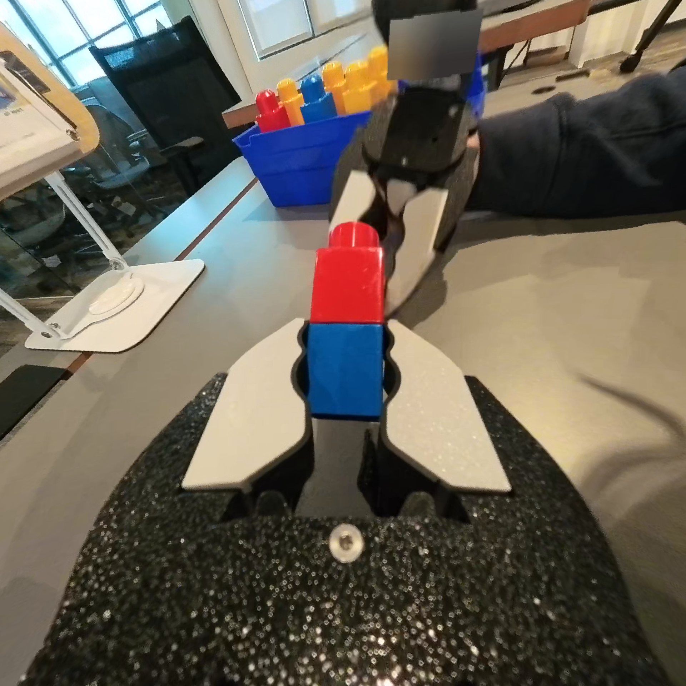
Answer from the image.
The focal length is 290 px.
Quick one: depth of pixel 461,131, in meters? Its depth is about 0.190 m.
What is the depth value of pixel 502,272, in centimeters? I'd say 24.3 cm.
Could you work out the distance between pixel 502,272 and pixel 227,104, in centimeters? Around 159.5 cm, point to point.
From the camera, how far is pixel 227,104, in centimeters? Close to 129.1 cm.
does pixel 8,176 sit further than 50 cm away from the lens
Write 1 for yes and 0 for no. 0
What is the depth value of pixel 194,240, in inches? 18.7 in or so.
